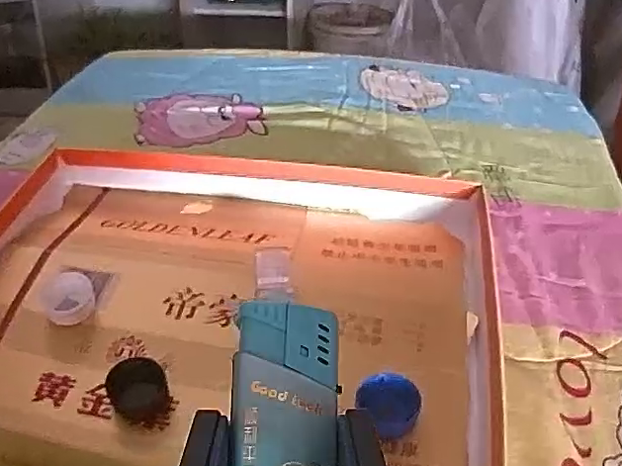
Q1. Would turning the camera right reduce the error in centring the black cap at (137, 388)?
A1. no

Q2. If this picture were projected onto a screen, which side would the black cap at (137, 388) be on for the audience in front: left or right?
A2. left

